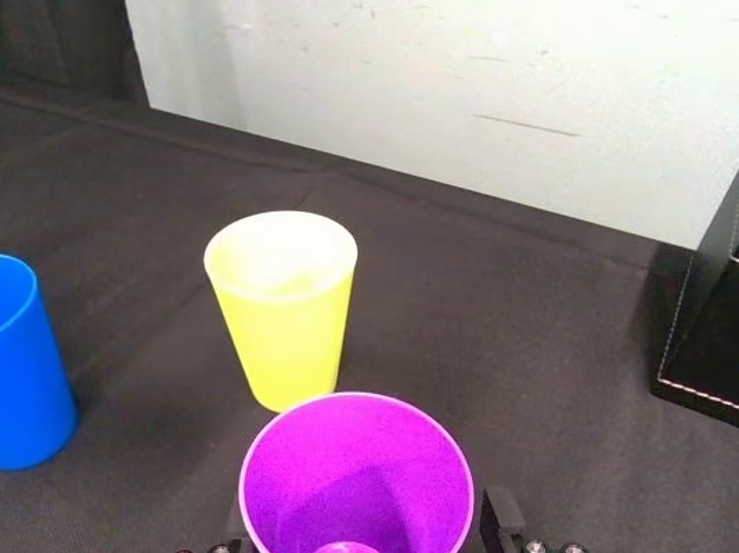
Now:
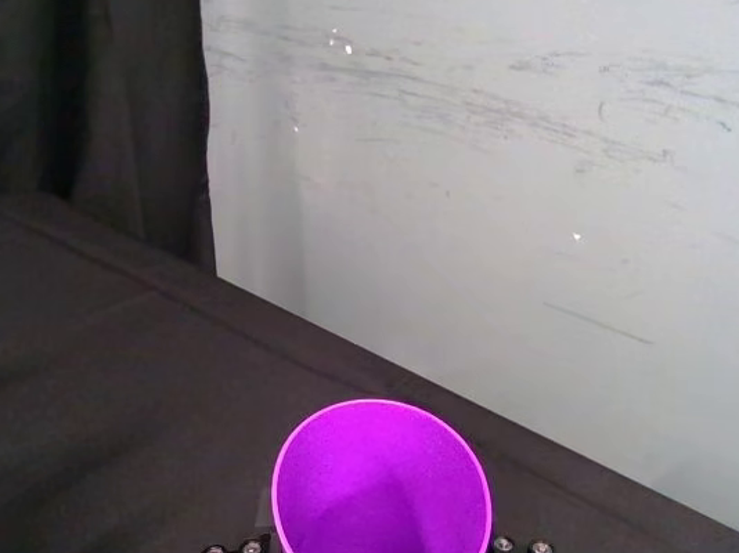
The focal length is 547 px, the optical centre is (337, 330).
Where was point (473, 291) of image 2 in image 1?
[408, 115]
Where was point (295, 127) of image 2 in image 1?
out of view
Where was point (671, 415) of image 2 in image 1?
[598, 205]
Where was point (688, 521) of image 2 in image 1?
[592, 232]
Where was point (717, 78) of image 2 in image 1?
out of view
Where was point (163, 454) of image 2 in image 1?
[115, 234]
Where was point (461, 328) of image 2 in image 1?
[401, 158]
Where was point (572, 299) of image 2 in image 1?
[499, 104]
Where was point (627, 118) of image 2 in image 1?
out of view
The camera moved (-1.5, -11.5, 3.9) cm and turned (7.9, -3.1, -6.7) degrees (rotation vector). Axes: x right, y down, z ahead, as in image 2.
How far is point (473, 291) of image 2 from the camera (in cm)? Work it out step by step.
In image 1: (408, 115)
Lens distortion: small
Corrected for the turn = (408, 115) rotated by (-7.9, 3.1, 6.7) degrees = (454, 207)
Disparity in y = 207 - 291 = -84 px
Pixels from centre = 207 - 330 = -123 px
Depth = (focal length * move down - pixels from centre * move ahead) / disparity = (547 * (-11.5) - (-123) * 3.9) / (-84) = (-6290.5 - (-479.7)) / (-84) = -5810.8 / (-84) = 69.2 cm
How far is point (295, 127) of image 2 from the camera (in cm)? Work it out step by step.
In image 1: out of view, so can't triangulate
Depth by eye: about 76.1 cm
